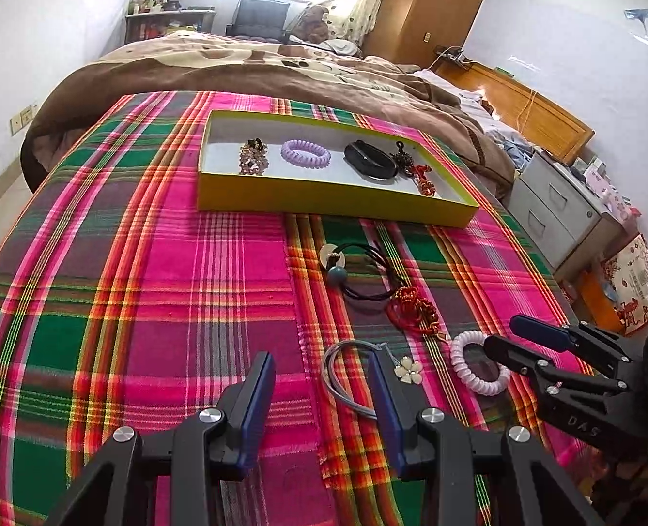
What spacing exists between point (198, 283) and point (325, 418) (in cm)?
10.6

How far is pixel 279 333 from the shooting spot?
16.2cm

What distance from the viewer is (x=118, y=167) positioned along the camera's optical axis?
0.23m

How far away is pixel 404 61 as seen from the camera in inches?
74.65

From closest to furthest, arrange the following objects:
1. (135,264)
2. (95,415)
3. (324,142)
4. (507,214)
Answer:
(95,415) → (135,264) → (324,142) → (507,214)

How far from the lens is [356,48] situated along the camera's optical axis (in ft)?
7.32

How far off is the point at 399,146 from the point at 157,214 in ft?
0.91

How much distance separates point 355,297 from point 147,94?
0.46 metres

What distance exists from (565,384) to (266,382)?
0.16m

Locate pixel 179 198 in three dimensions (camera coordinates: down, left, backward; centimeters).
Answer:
(-5.3, 11.5, -21.6)

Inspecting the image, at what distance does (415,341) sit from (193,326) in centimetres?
13.6

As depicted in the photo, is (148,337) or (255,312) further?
(255,312)

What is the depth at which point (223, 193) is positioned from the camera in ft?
0.67

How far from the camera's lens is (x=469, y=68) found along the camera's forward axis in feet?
5.42

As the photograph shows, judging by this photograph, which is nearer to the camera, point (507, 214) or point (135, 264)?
point (135, 264)

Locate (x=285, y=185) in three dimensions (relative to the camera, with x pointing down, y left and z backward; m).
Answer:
(-0.058, 0.028, -0.215)

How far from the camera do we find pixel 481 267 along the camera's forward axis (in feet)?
0.88

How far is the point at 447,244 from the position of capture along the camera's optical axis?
275 millimetres

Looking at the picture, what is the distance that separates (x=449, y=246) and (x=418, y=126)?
771 millimetres

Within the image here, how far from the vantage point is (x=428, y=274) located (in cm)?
23.5

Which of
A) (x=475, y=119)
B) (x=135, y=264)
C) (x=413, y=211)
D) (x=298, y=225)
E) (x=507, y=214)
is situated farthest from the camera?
(x=475, y=119)

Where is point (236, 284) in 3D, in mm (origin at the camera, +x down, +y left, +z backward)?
(13, 54, -177)

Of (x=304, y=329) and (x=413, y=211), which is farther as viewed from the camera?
(x=413, y=211)
